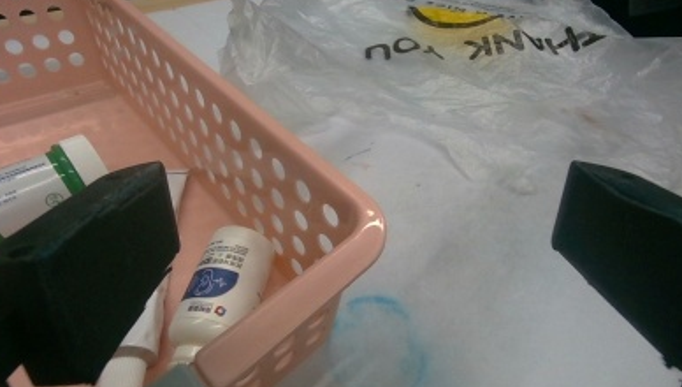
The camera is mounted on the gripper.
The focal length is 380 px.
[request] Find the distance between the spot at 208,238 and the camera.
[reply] 20.1 cm.
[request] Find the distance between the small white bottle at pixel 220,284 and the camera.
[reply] 15.0 cm.
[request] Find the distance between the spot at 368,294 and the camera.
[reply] 19.0 cm.
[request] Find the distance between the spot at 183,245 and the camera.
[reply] 19.7 cm.
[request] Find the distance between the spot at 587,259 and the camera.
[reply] 7.4 cm.
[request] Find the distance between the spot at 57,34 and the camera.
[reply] 25.6 cm.
